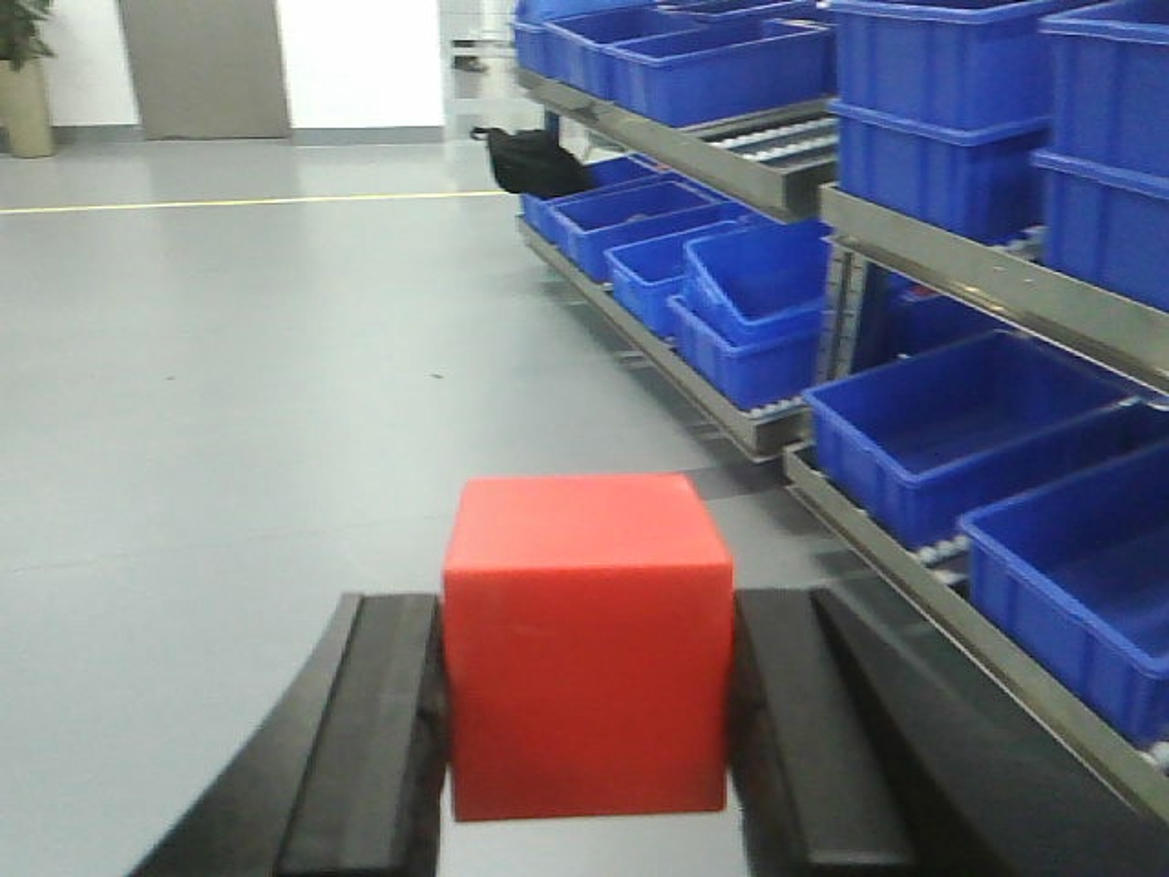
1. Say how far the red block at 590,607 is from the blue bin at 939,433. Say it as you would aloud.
one hundred seventy-three centimetres
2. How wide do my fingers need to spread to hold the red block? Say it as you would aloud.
three centimetres
